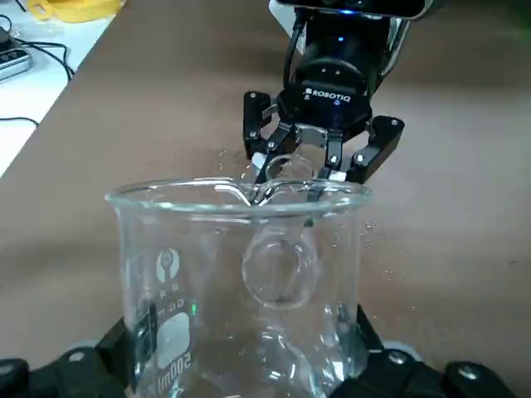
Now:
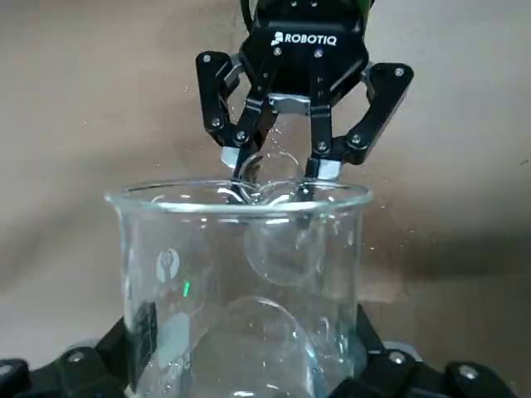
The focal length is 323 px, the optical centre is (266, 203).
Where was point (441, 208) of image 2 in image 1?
[441, 290]
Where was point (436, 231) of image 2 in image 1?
[436, 310]
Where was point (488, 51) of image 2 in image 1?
[477, 171]
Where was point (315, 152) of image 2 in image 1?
moved
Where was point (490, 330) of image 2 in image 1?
out of view
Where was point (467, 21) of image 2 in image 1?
[459, 147]
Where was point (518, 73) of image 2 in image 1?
[502, 191]
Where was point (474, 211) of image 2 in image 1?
[472, 298]
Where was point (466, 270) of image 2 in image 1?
[467, 353]
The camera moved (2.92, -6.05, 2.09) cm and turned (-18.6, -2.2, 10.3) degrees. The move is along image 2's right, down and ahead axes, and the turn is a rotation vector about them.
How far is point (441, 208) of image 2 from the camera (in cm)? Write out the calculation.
Same point in image 1: (441, 290)
Lens distortion: small
With the camera's turn undone = (441, 290) rotated by (18.6, 2.2, -10.3) degrees = (458, 151)
Shift in y = 151 - 208 = -57 px
Pixels from centre = 151 - 203 = -52 px
Depth = (focal length * move down - pixels from centre * move ahead) / shift = (323 * (-6.05) - (-52) * 2.09) / (-57) = (-1954.15 - (-108.68)) / (-57) = -1845.47 / (-57) = 32.4 cm
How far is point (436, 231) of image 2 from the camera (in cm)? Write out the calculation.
Same point in image 1: (436, 310)
Lens distortion: small
With the camera's turn undone = (436, 310) rotated by (18.6, 2.2, -10.3) degrees = (452, 171)
Shift in y = 171 - 231 = -60 px
Pixels from centre = 171 - 203 = -32 px
Depth = (focal length * move down - pixels from centre * move ahead) / shift = (323 * (-6.05) - (-32) * 2.09) / (-60) = (-1954.15 - (-66.88)) / (-60) = -1887.27 / (-60) = 31.5 cm
